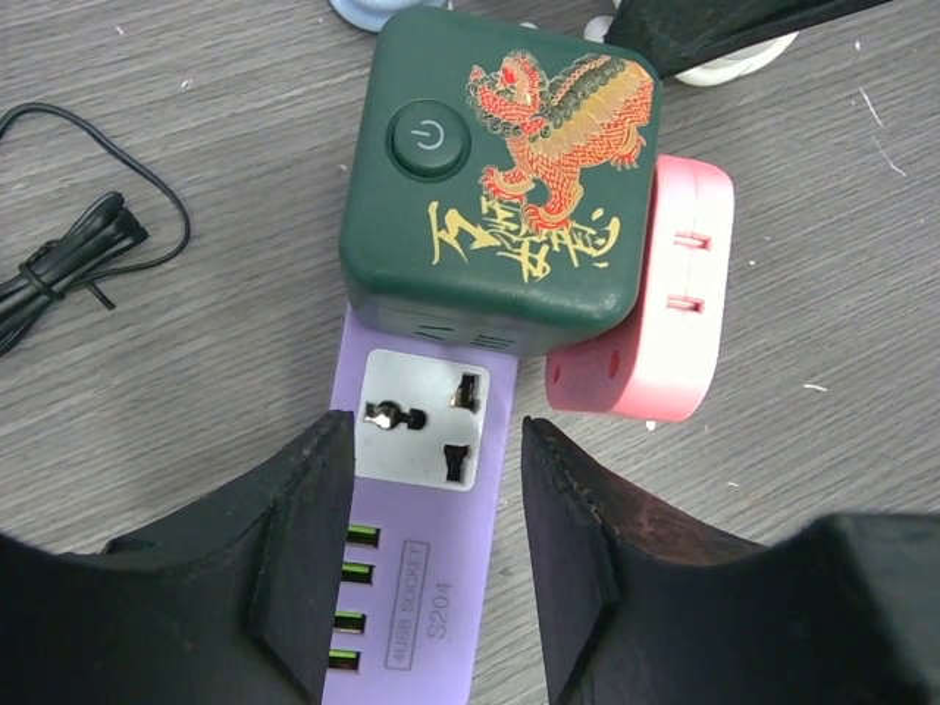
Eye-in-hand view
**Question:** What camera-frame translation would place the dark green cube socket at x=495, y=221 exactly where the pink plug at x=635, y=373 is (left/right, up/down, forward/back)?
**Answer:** 2.7 cm to the right; 2.8 cm down; 0.8 cm forward

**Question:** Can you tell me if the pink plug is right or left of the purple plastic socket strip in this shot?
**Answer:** Right

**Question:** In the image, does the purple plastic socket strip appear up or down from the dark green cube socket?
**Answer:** Down

